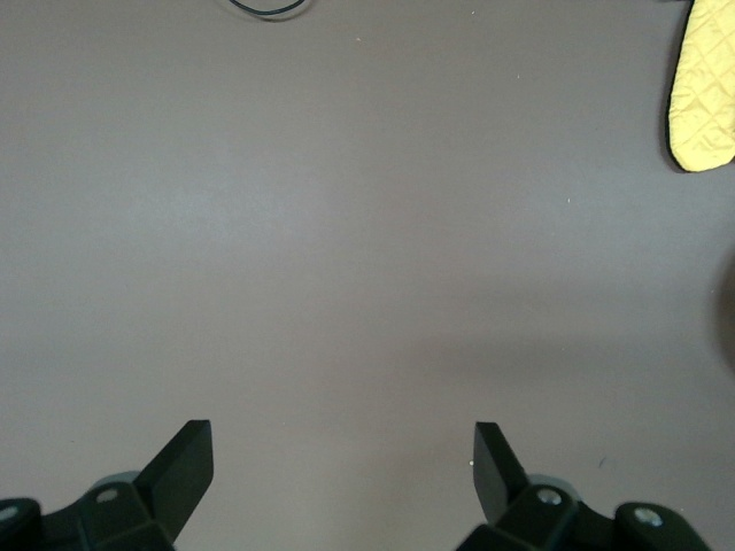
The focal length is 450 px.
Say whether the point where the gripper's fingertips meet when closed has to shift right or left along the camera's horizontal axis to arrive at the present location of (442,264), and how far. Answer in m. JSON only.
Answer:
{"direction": "right", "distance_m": 0.108}

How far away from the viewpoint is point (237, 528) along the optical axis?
2.109 ft

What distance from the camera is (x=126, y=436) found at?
63.2 centimetres

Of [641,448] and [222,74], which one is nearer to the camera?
[222,74]

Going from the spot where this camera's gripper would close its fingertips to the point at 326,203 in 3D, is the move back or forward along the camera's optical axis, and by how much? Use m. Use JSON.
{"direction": "forward", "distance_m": 0.441}

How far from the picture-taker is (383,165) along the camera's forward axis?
1.973 feet

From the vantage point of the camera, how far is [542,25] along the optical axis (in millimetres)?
587

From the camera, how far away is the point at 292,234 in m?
0.608

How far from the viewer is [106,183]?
23.74 inches

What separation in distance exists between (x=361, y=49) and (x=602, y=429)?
625mm

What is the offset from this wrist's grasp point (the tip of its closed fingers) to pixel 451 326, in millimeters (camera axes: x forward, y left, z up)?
(454, -122, -2)

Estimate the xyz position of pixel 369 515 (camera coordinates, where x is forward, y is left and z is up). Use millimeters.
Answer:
(641, 3, -341)

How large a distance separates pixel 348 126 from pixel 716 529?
0.779 meters

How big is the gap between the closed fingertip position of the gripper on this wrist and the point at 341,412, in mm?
481

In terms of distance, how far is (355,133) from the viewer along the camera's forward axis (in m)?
0.598

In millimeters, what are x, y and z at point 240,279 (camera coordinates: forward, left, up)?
(613, 180, 1)

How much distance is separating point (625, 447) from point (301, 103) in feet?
2.172

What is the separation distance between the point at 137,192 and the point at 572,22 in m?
0.628

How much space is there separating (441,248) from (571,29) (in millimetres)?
338

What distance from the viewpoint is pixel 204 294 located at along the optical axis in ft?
2.018

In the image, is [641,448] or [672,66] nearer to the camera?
[672,66]

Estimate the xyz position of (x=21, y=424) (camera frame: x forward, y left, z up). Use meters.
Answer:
(0.630, 0.500, -0.205)

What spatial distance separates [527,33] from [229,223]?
474 millimetres

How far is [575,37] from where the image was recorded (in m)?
0.588
